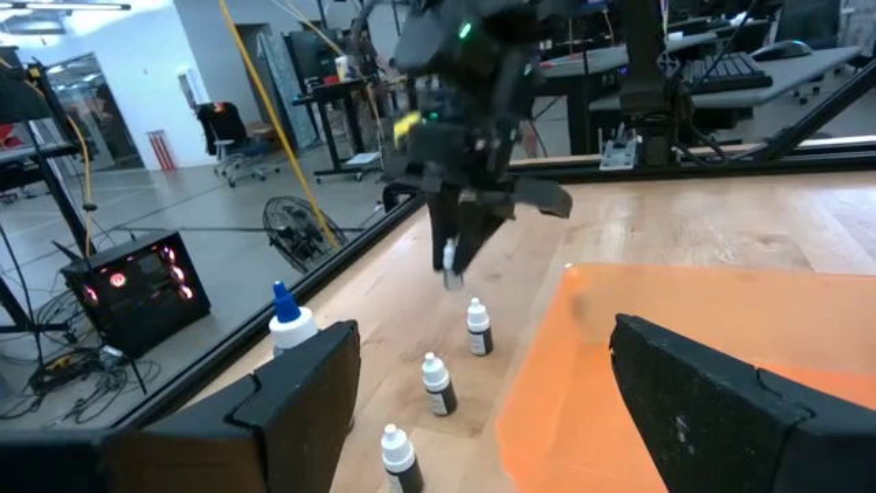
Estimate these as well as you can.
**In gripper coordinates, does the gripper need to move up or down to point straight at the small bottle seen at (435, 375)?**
Move the gripper down.

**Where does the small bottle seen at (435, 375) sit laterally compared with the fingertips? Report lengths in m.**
I'd say 0.015 metres to the left.

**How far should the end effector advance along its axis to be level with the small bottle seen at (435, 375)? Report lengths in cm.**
The small bottle seen at (435, 375): 15.6 centimetres.

